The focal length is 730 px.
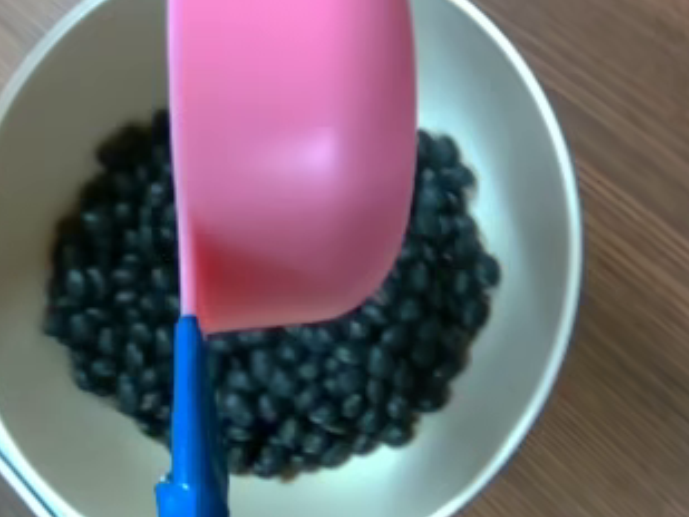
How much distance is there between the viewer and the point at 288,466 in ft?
0.750

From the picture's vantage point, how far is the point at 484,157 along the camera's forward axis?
22.0 cm

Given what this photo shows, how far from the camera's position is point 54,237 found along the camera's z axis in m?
0.232

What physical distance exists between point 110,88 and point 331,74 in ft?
0.460

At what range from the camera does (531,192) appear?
0.195 meters

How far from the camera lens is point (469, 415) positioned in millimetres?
207

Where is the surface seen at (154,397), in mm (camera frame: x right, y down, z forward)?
(-62, 45, 228)

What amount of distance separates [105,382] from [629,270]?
18.2 cm

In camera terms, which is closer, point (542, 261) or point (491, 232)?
point (542, 261)

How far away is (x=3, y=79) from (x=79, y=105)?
5.16 inches

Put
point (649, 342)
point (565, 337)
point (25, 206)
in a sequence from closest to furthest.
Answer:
1. point (565, 337)
2. point (25, 206)
3. point (649, 342)

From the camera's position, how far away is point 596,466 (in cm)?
26.1

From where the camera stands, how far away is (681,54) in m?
0.273

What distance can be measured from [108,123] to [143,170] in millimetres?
19

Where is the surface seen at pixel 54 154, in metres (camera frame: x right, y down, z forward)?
(-0.093, -0.034, 0.223)

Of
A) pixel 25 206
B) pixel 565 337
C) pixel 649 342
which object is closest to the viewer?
pixel 565 337

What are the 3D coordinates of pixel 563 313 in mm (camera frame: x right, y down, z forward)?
(47, 12, 170)

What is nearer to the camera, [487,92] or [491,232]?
[487,92]

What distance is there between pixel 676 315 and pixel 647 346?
0.014m

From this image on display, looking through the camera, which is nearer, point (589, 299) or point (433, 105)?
point (433, 105)

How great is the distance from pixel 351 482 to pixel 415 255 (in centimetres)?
7.2

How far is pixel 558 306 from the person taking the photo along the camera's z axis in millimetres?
173

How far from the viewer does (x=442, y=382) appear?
0.224 meters
